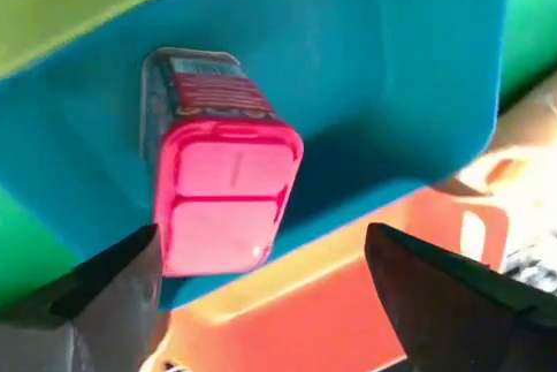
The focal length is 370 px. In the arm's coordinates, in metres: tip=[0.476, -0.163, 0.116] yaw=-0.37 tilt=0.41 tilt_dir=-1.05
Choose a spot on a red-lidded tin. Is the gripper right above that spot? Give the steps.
Red-lidded tin: at (221, 150)
Spot straight below the gripper: (239, 186)
Error right in the picture: about -0.006 m
Error up in the picture: about 0.016 m
Picture right, in the arm's axes = (cos(yaw), sin(yaw)) = (cos(-0.37), sin(-0.37)) = (0.932, -0.362)
Picture up, in the arm's axes = (-sin(yaw), cos(yaw)) = (0.362, 0.932)
Move = error right * picture right + error up * picture up = -0.006 * (0.932, -0.362) + 0.016 * (0.362, 0.932) = (0.000, 0.017) m
Goal = tip + move = (0.476, -0.163) + (0.000, 0.017) = (0.476, -0.146) m
Length of the move = sqrt(0.000^2 + 0.017^2) = 0.017 m
Lined up (within 0.02 m)? 0.017 < 0.02, so yes
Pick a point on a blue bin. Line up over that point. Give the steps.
Blue bin: at (364, 44)
Spot straight below the gripper: (239, 186)
Error right in the picture: about 0.098 m
Error up in the picture: about 0.021 m
Picture right, in the arm's axes = (cos(yaw), sin(yaw)) = (cos(-0.37), sin(-0.37)) = (0.932, -0.362)
Picture up, in the arm's axes = (-sin(yaw), cos(yaw)) = (0.362, 0.932)
Move = error right * picture right + error up * picture up = 0.098 * (0.932, -0.362) + 0.021 * (0.362, 0.932) = (0.099, -0.016) m
Goal = tip + move = (0.476, -0.163) + (0.099, -0.016) = (0.575, -0.179) m
Length of the move = sqrt(0.099^2 + (-0.016)^2) = 0.100 m
Lined up to begin with (within 0.02 m)? 0.100 >= 0.02, so no
